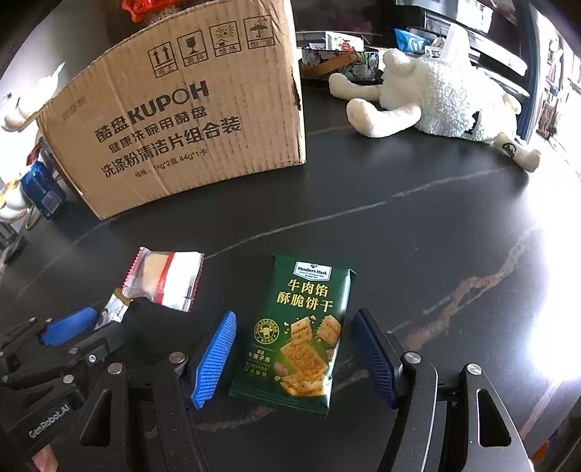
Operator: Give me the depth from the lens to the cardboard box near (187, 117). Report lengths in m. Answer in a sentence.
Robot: The camera is separated from the cardboard box near (187, 117) by 0.138 metres.
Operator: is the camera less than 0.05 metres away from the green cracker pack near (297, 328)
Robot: Nope
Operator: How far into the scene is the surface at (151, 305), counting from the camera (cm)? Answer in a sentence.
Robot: The surface at (151, 305) appears at a camera distance of 13.6 centimetres.
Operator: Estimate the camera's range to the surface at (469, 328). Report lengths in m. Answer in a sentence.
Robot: The z-distance from the camera to the surface at (469, 328) is 0.103 metres.
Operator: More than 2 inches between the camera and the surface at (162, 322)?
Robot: Yep
